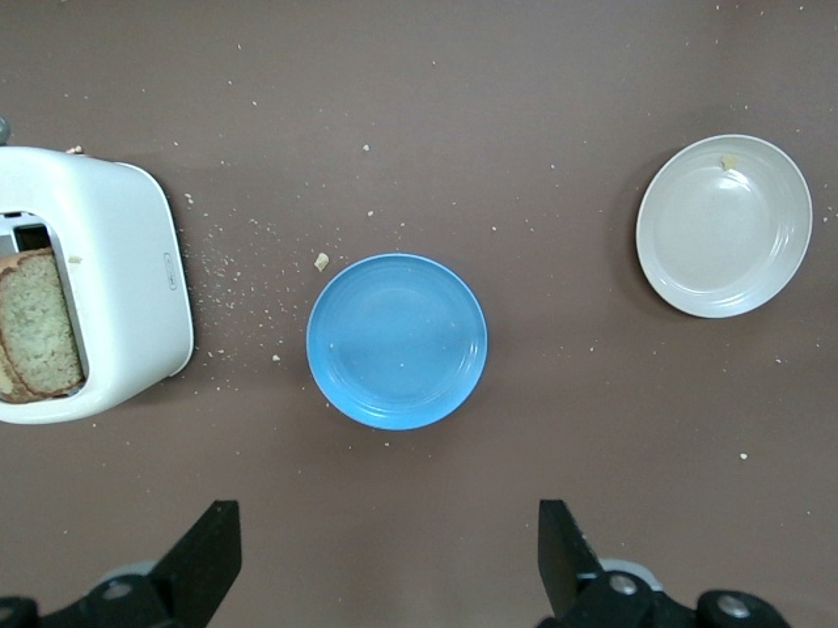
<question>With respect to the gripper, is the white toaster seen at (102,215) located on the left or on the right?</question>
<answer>Left</answer>
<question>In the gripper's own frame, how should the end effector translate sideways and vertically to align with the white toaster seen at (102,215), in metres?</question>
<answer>Left 0.254 metres, then up 0.126 metres</answer>
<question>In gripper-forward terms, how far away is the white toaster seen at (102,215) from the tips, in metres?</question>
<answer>0.262 metres</answer>
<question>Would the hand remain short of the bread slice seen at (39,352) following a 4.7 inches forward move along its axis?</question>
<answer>Yep</answer>
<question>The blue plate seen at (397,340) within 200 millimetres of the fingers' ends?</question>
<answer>Nope</answer>
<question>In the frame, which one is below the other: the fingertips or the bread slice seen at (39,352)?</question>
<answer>The fingertips</answer>
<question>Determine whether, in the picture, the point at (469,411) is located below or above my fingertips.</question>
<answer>Above</answer>
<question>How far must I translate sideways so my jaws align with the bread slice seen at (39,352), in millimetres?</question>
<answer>Left 300 millimetres</answer>
